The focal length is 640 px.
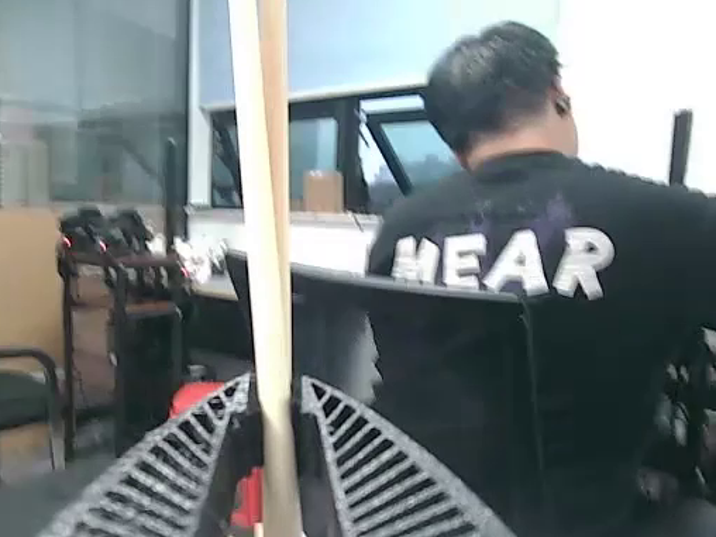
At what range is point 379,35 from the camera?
2690mm

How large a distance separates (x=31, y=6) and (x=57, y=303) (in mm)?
1436

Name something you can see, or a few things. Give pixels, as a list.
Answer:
- long pale wooden chopstick [258,162]

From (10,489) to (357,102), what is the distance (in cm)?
248.4

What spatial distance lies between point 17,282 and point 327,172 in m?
1.349

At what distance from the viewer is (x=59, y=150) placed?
2.934 m

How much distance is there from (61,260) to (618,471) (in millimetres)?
2141

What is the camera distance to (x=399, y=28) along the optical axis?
103.74 inches

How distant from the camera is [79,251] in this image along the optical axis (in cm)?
226.0

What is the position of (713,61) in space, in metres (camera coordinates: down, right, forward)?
(-0.609, 1.044, 1.969)

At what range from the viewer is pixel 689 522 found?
30.37 inches

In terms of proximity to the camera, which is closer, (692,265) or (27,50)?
(692,265)

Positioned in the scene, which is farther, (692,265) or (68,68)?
(68,68)

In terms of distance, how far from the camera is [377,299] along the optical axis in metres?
0.686

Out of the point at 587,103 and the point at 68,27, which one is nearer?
the point at 587,103

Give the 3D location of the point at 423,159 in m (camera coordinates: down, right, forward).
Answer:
(-0.462, 0.278, 2.757)

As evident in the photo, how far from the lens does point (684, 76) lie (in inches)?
79.53

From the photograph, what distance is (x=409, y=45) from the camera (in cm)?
261.7
